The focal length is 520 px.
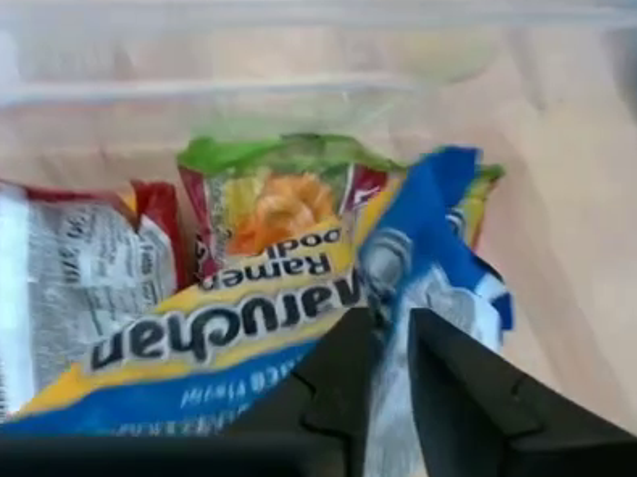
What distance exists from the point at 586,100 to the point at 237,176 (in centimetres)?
16.5

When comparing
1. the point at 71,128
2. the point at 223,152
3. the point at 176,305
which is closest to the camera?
the point at 176,305

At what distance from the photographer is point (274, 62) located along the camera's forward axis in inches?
8.72

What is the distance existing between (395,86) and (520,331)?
13.0cm

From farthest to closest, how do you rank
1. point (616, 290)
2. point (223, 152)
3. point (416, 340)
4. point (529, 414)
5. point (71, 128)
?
point (616, 290), point (71, 128), point (223, 152), point (416, 340), point (529, 414)

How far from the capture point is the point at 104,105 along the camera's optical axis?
0.218m

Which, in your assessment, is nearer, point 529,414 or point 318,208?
point 529,414

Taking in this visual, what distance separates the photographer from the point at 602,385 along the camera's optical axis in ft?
0.841

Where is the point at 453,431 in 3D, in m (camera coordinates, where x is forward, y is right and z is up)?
(0.075, 0.020, -0.028)

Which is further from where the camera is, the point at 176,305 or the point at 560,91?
the point at 560,91

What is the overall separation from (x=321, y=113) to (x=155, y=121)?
69mm

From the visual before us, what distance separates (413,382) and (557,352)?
18.5 centimetres

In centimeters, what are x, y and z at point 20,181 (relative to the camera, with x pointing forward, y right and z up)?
(21.8, -12.1, 2.3)

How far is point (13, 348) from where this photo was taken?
0.558ft

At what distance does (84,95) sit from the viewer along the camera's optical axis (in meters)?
0.216

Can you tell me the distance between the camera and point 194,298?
135 mm

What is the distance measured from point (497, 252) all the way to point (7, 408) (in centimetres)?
20.2

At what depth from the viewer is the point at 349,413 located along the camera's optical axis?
0.064 metres

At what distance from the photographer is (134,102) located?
0.717 ft

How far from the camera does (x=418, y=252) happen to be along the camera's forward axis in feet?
0.426

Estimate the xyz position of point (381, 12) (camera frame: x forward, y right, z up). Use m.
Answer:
(0.223, 0.027, 0.097)

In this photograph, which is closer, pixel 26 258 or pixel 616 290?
pixel 26 258
